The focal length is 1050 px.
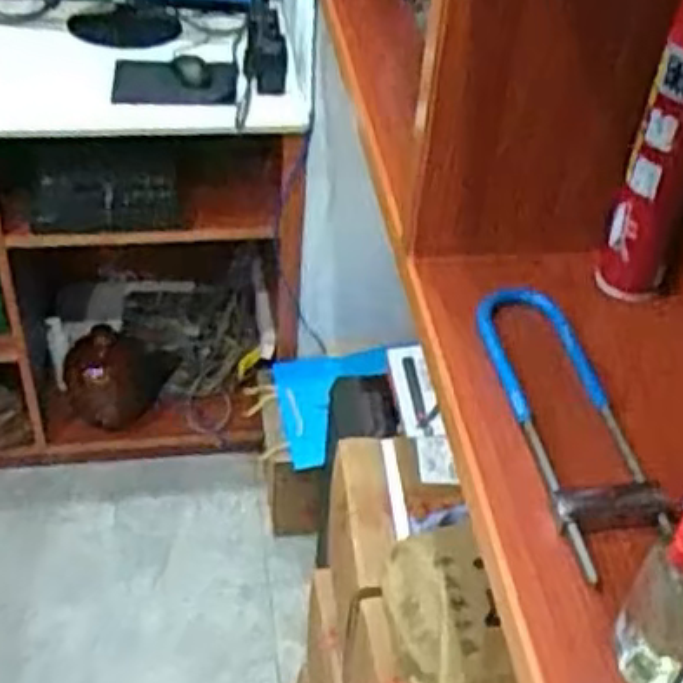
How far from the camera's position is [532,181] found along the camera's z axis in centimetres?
105.3

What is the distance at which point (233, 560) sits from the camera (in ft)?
6.695

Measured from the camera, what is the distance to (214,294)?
242.4cm

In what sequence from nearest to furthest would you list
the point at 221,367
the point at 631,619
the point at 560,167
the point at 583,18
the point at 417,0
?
the point at 631,619
the point at 583,18
the point at 560,167
the point at 417,0
the point at 221,367

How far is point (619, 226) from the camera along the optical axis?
1.013 meters

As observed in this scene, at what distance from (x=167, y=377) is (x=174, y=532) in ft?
1.223

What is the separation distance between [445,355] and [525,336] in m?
0.089

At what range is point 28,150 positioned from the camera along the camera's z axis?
170.2 centimetres

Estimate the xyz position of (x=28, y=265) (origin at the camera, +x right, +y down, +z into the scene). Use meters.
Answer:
(-0.755, -0.181, 2.582)

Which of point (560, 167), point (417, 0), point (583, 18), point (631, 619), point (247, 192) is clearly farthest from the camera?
point (247, 192)

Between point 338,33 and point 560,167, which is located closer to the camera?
point 560,167

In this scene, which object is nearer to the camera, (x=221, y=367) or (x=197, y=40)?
(x=197, y=40)

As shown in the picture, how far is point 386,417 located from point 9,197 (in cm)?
73.5

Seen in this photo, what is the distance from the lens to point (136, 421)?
2202 mm

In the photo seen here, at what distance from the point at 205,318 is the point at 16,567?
0.687 metres

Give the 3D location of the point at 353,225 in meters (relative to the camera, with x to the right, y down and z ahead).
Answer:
(0.023, -0.208, 1.918)

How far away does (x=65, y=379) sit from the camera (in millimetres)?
2222

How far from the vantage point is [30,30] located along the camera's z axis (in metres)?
1.891

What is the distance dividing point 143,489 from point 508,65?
1389 mm

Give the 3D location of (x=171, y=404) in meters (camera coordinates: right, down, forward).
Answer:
(-0.365, 0.137, 2.259)

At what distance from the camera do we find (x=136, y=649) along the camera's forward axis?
6.229 ft

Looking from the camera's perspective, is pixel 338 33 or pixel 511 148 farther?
pixel 338 33

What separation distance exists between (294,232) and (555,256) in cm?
81.8
